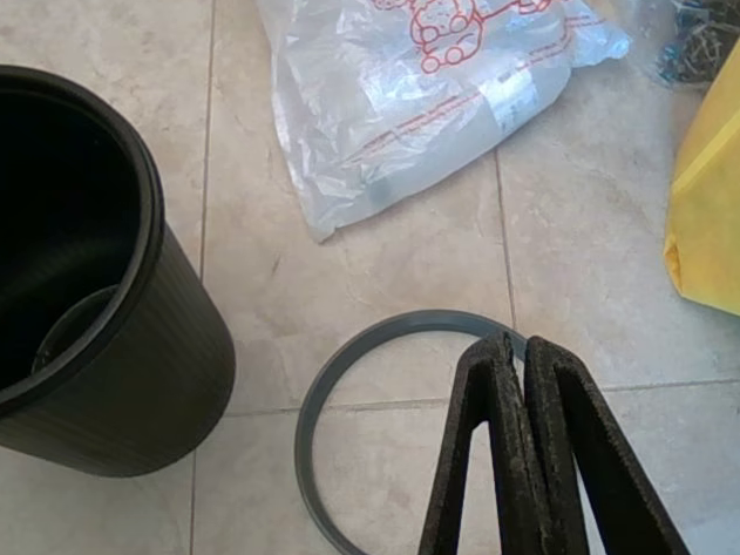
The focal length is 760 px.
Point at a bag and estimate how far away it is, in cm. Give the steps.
Location: (425, 51)
Endpoints: (275, 103), (625, 36)
Size in the image = sqrt((625 - 275)**2 + (103 - 36)**2) = 356 px
Actual size ~ 34.9 cm
Depth = focal length * actual size / size in the image = 760 * 34.9 / 356 = 74.5 cm
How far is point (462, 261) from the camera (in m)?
0.729
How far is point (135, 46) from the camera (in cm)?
79.2
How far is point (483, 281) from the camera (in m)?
0.723
